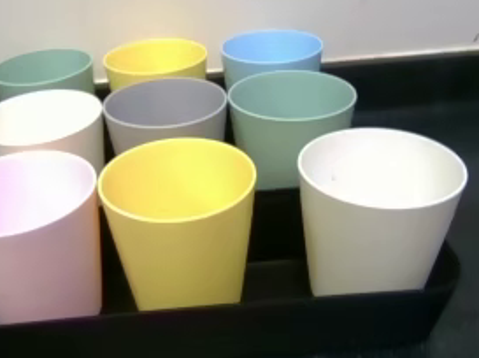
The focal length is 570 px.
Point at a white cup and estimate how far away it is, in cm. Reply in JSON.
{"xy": [383, 178], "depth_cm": 33.1}
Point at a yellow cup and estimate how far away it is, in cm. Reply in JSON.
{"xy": [176, 185], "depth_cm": 32.8}
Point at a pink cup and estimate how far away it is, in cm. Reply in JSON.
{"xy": [42, 271], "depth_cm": 27.2}
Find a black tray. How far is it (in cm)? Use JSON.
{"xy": [281, 323], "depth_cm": 28.9}
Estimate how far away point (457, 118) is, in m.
0.558
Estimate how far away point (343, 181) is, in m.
0.333
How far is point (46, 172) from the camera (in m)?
0.319
